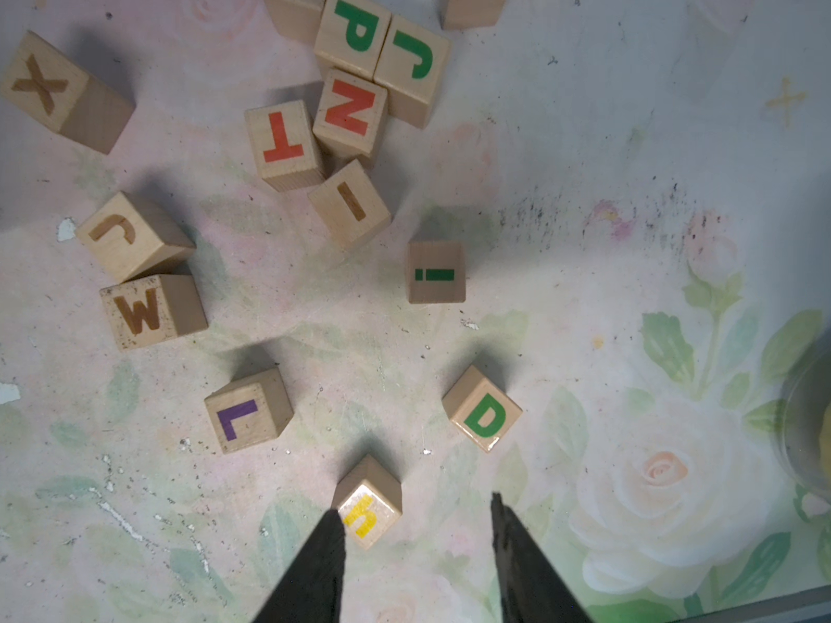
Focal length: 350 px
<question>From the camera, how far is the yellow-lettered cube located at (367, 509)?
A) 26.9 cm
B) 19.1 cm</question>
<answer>B</answer>
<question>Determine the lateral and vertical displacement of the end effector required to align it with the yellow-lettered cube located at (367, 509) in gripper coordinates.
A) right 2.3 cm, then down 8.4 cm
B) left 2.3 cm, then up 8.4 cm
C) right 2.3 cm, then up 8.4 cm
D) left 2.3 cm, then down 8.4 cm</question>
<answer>D</answer>
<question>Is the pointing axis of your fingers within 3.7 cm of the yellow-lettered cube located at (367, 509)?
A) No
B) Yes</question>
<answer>A</answer>
